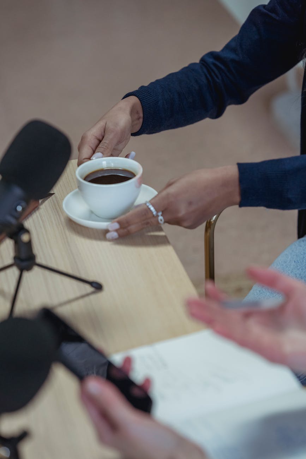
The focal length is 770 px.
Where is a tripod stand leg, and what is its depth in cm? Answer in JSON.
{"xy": [71, 276], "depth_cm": 102.0}
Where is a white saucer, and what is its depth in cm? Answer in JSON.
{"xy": [88, 216], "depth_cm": 114.8}
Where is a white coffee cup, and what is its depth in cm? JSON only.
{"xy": [111, 193], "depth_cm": 108.5}
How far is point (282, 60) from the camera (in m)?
1.461
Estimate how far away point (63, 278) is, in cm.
103.3
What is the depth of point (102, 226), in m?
1.111
